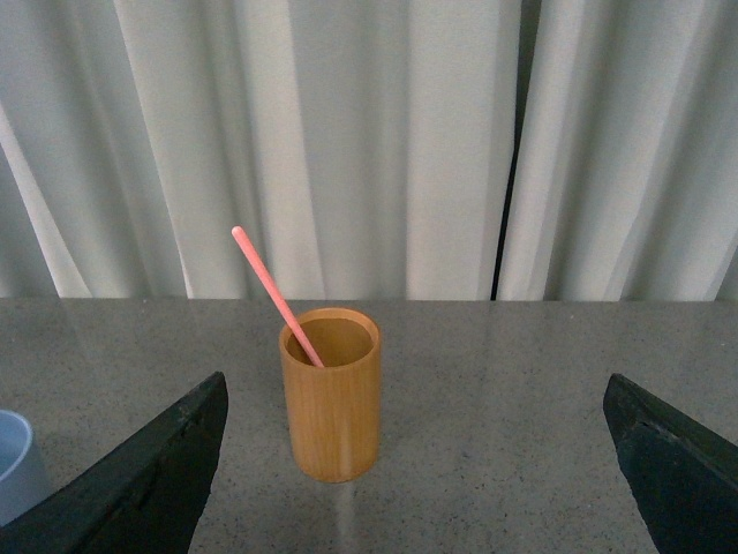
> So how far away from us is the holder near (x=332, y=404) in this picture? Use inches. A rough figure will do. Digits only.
13
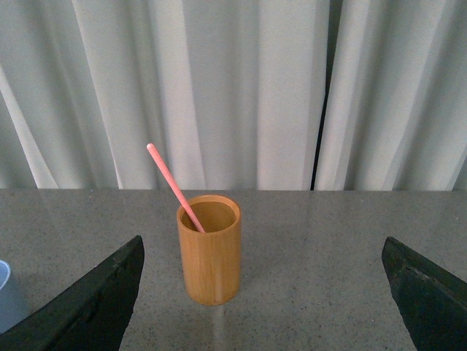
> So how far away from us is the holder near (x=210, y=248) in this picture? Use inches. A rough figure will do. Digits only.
13
